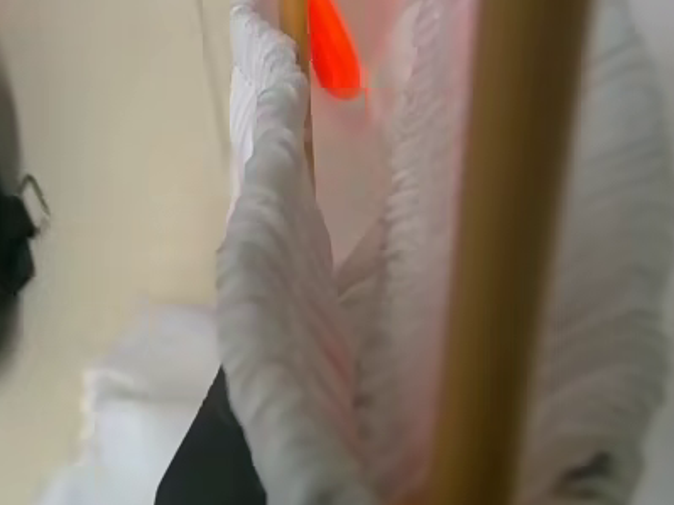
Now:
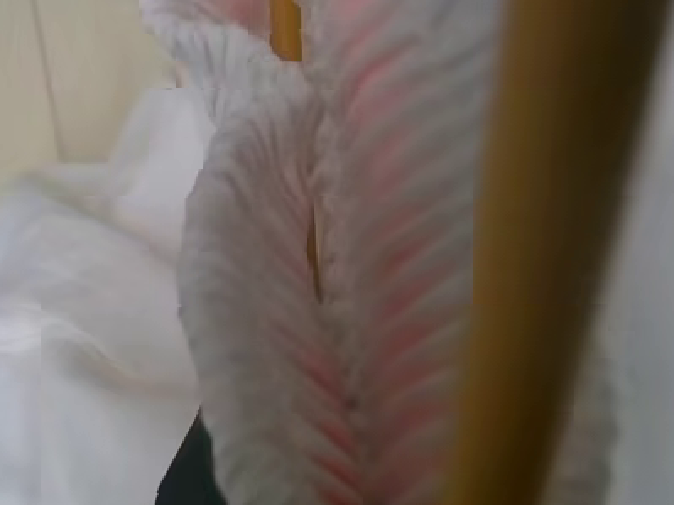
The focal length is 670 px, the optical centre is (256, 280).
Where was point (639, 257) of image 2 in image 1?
out of view
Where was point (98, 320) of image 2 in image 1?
out of view
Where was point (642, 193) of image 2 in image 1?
out of view
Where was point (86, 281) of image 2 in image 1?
out of view
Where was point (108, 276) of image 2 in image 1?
hidden
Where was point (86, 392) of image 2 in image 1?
out of view
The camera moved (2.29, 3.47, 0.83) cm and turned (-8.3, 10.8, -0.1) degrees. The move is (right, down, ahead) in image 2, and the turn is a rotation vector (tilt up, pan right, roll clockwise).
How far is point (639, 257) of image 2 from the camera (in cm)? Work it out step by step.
Match in image 1: out of view, so can't triangulate
Estimated depth ≈ 13.2 cm
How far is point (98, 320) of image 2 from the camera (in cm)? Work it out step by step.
Match in image 1: out of view, so can't triangulate
Estimated depth ≈ 18.8 cm
